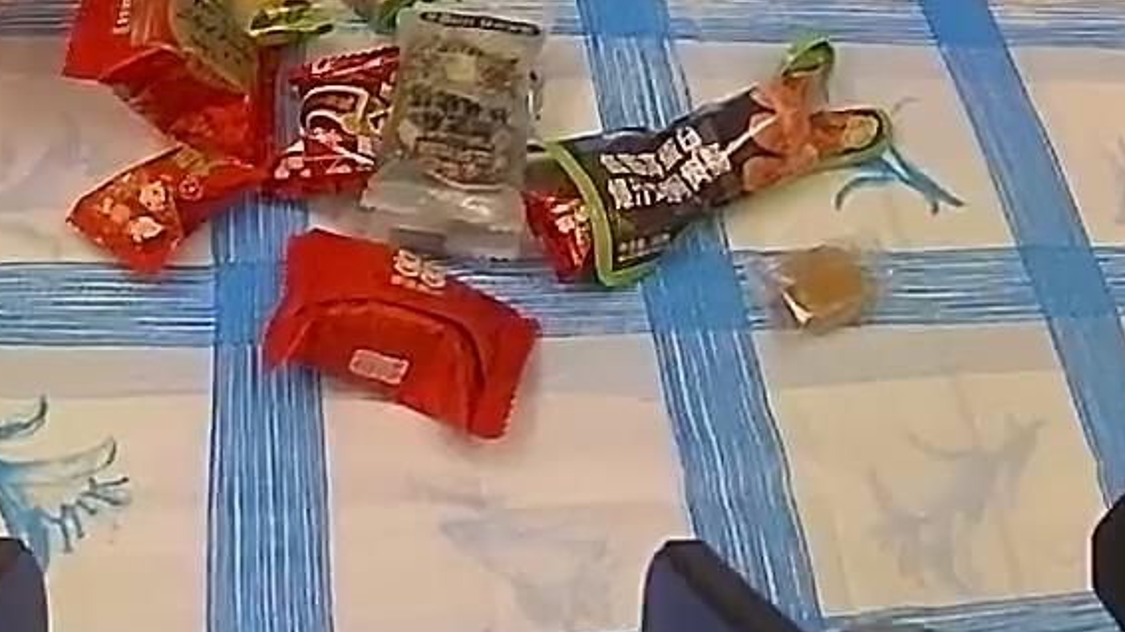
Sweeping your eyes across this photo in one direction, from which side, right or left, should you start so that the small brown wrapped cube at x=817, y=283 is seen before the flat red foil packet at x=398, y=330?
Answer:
right
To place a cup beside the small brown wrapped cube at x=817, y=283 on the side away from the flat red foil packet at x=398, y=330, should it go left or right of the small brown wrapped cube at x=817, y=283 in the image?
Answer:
right
